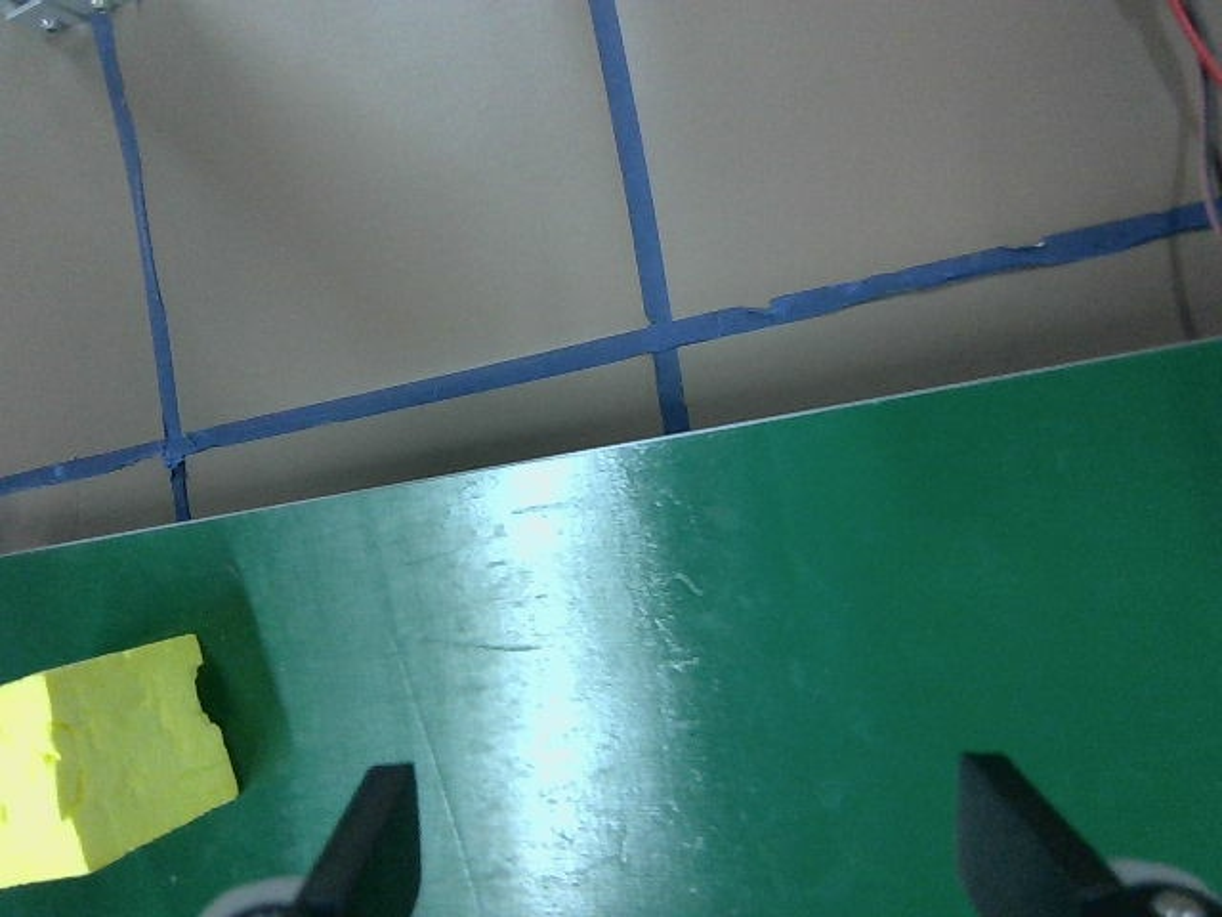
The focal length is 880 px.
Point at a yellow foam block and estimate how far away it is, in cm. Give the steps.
Location: (111, 753)
Edge pixels: (74, 665), (123, 854)
Size in the image = √((123 - 74)² + (854 - 665)²) = 195 px
True size ≈ 6.1 cm
Distance = focal length · true size / size in the image = 880 · 6.1 / 195 = 27.5 cm
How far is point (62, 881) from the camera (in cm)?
35.0
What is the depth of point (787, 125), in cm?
30.8
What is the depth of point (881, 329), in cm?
30.0
